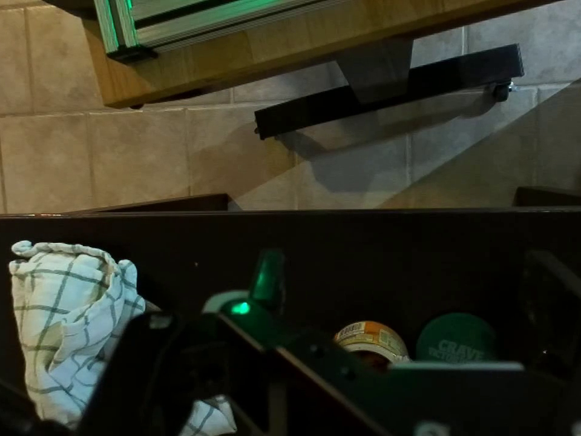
### How far into the scene is the orange tin @ (373, 336), counting from the camera?
41.2 centimeters

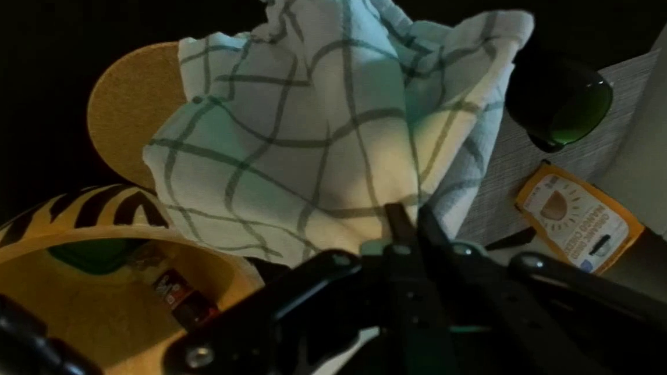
### How far into the scene is the spot at pixel (437, 131), counting from the camera?
17.1 centimeters

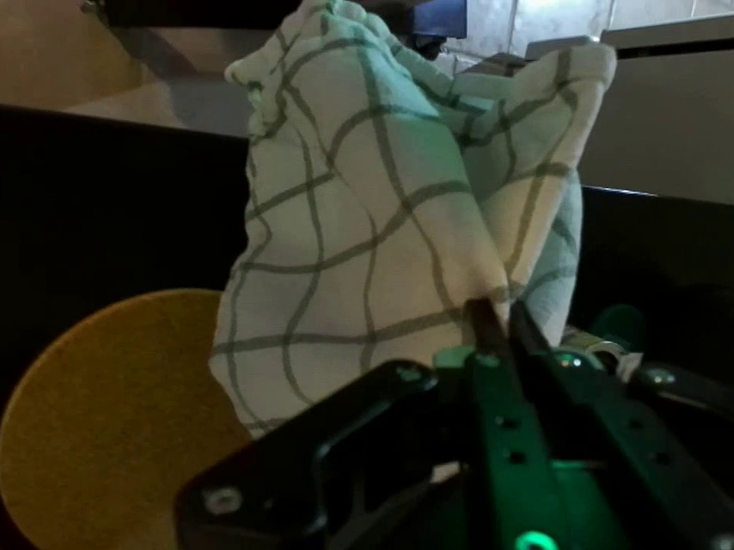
### How far into the scene is the spot at pixel (573, 486), counting from the camera?
9.0 centimeters

